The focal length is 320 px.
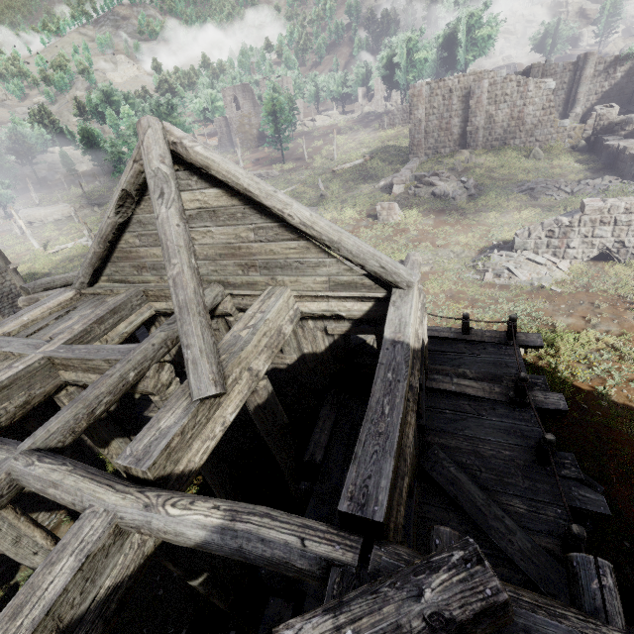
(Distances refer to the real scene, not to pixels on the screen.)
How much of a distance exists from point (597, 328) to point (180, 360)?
13.6 m

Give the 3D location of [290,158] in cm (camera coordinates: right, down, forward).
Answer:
(-430, -2590, 5197)

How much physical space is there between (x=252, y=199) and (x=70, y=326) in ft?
16.0

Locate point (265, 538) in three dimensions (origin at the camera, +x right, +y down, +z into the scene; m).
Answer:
(-0.40, 1.75, 2.51)

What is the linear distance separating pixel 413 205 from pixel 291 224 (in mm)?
18252

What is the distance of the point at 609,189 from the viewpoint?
1847cm

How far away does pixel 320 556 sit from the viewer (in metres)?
2.37

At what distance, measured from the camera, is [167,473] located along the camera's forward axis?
3.65m

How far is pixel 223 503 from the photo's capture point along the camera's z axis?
283 centimetres

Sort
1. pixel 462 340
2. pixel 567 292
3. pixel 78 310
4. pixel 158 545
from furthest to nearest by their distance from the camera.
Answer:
pixel 567 292 > pixel 462 340 > pixel 78 310 > pixel 158 545

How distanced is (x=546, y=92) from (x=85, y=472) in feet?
120

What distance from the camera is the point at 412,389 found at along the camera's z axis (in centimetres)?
436

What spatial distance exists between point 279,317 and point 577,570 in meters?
4.95

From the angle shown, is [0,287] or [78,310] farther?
[0,287]

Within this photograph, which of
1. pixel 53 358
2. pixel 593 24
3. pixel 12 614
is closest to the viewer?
pixel 12 614

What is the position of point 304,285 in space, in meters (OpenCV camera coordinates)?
(-0.25, -0.63, 6.37)

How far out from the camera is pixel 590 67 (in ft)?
98.9

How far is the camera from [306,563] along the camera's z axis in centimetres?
238

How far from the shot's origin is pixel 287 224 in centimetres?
571

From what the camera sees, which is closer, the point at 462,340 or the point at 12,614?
the point at 12,614

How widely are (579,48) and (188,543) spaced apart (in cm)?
12134

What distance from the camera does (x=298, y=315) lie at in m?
6.71

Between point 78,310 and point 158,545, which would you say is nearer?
point 158,545
